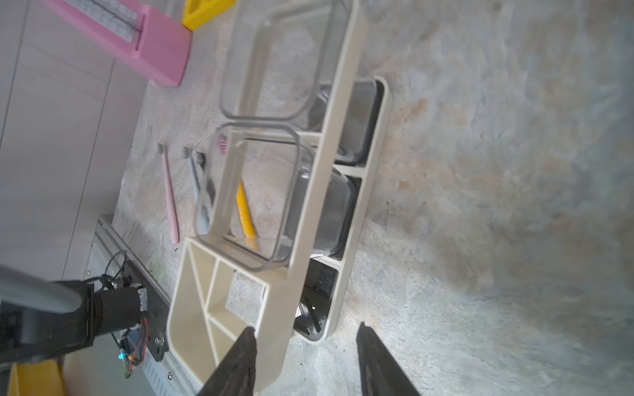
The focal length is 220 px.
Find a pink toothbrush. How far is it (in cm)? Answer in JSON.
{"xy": [170, 207], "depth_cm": 38.3}
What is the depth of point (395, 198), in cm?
19.2
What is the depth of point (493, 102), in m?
0.163
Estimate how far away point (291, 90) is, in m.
0.271
